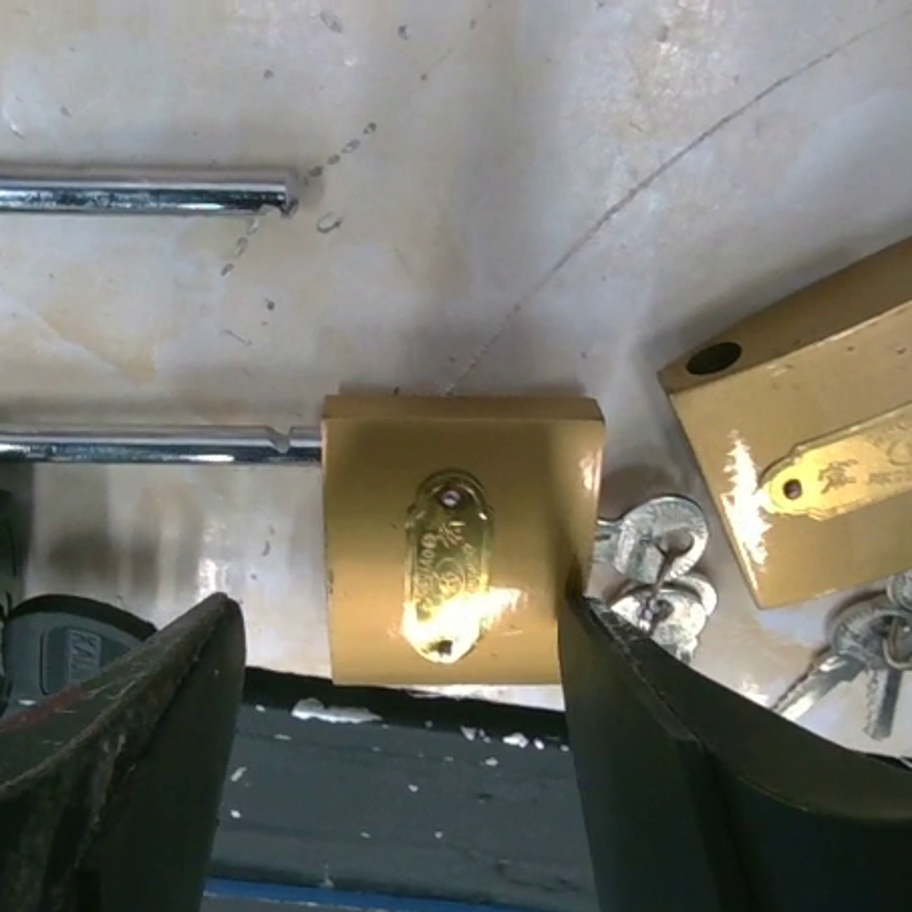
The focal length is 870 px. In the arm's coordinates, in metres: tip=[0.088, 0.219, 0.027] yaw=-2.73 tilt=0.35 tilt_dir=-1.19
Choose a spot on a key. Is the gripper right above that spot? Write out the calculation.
Key: pixel (69, 635)
Going straight down, the gripper lands at: (406, 609)
Gap right in the picture ≈ -0.058 m
Gap up in the picture ≈ -0.004 m
Picture right, in the arm's axes = (cos(yaw), sin(yaw)) = (cos(-2.73), sin(-2.73)) = (-0.916, -0.400)
Picture up, in the arm's axes = (-sin(yaw), cos(yaw)) = (0.400, -0.916)
Move = gap right * picture right + gap up * picture up = -0.058 * (-0.916, -0.400) + (-0.004) * (0.400, -0.916) = (0.052, 0.027) m
Target = tip + move = (0.088, 0.219) + (0.052, 0.027) = (0.140, 0.246) m
Length of the move = sqrt(0.052^2 + 0.027^2) = 0.059 m
Lined up (within 0.02 m)? 0.059 >= 0.02, so no
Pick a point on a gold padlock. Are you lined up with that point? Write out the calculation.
Gold padlock: pixel (462, 478)
Going straight down, the gripper lands at: (406, 609)
Gap right in the picture ≈ 0.009 m
Gap up in the picture ≈ 0.025 m
Picture right, in the arm's axes = (cos(yaw), sin(yaw)) = (cos(-2.73), sin(-2.73)) = (-0.916, -0.400)
Picture up, in the arm's axes = (-sin(yaw), cos(yaw)) = (0.400, -0.916)
Move = gap right * picture right + gap up * picture up = 0.009 * (-0.916, -0.400) + 0.025 * (0.400, -0.916) = (0.002, -0.027) m
Target = tip + move = (0.088, 0.219) + (0.002, -0.027) = (0.090, 0.192) m
Length of the move = sqrt(0.002^2 + (-0.027)^2) = 0.027 m
Lined up (within 0.02 m)? 0.027 >= 0.02, so no
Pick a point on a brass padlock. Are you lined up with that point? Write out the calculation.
Brass padlock: pixel (906, 407)
Going straight down, the gripper lands at: (406, 609)
Gap right in the picture ≈ 0.075 m
Gap up in the picture ≈ 0.038 m
Picture right, in the arm's axes = (cos(yaw), sin(yaw)) = (cos(-2.73), sin(-2.73)) = (-0.916, -0.400)
Picture up, in the arm's axes = (-sin(yaw), cos(yaw)) = (0.400, -0.916)
Move = gap right * picture right + gap up * picture up = 0.075 * (-0.916, -0.400) + 0.038 * (0.400, -0.916) = (-0.053, -0.065) m
Target = tip + move = (0.088, 0.219) + (-0.053, -0.065) = (0.035, 0.154) m
Length of the move = sqrt((-0.053)^2 + (-0.065)^2) = 0.084 m
Lined up (within 0.02 m)? 0.084 >= 0.02, so no
